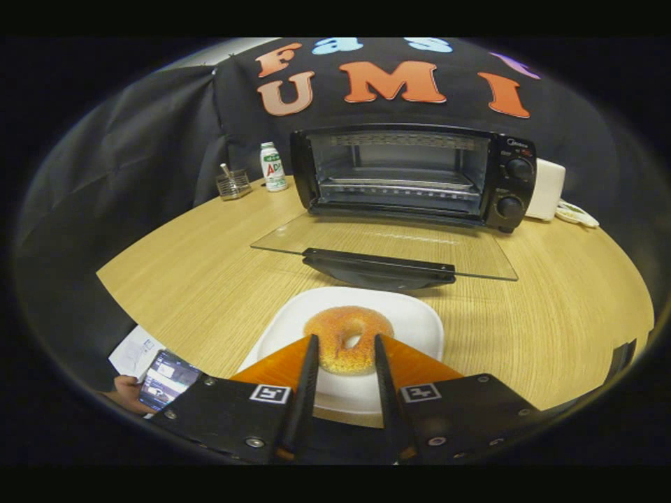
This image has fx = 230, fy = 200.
At what distance from the camera does the surface at (382, 205) appear? Give it in inches. Digits only.
Answer:
13.4
Who's farther from the camera here, the surface at (530, 181) or the surface at (289, 205)?
Answer:
surface at (289, 205)
Please compare the surface at (273, 223) and the surface at (269, 144) and say which is nearer to the camera.
Answer:
surface at (273, 223)
whats closer to the camera the surface at (185, 281) or the surface at (288, 376)
Answer:
surface at (288, 376)
Could you tell me how far apart the surface at (273, 223) and the surface at (530, 181) really are? Give it in inches. Digits only.
Answer:
17.1
